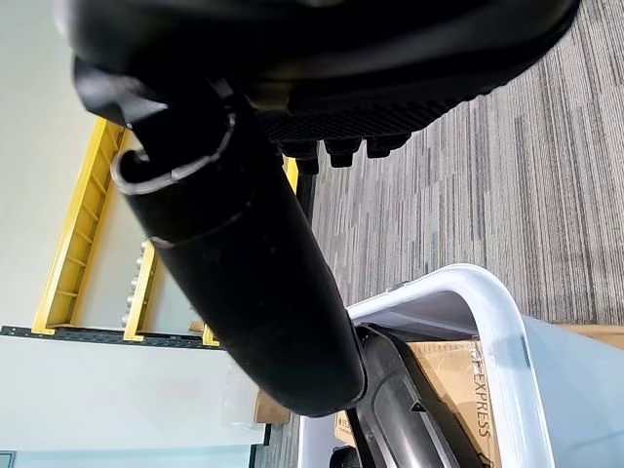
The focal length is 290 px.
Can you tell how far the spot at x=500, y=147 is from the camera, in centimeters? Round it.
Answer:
Close to 77 cm.
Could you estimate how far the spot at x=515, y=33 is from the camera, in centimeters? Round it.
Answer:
Looks like 4 cm.
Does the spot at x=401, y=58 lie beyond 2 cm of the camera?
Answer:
yes
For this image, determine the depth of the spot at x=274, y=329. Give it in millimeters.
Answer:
About 64 mm.
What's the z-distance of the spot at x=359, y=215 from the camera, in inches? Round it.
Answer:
Somewhere near 56 in.
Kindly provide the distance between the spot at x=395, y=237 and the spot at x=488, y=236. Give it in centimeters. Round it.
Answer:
39 cm or so.
